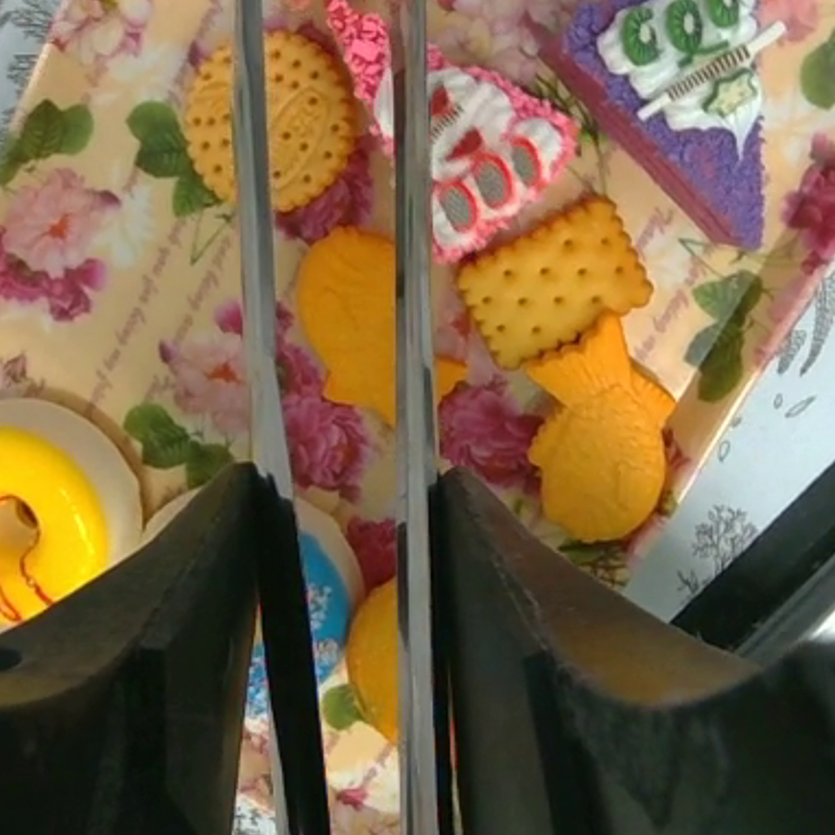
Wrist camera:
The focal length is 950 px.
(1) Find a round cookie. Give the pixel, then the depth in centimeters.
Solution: <304, 116>, 25.4 cm
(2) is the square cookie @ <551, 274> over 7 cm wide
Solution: No
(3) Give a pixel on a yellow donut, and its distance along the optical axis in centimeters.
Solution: <5, 501>, 27.3 cm
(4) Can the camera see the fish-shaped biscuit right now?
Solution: Yes
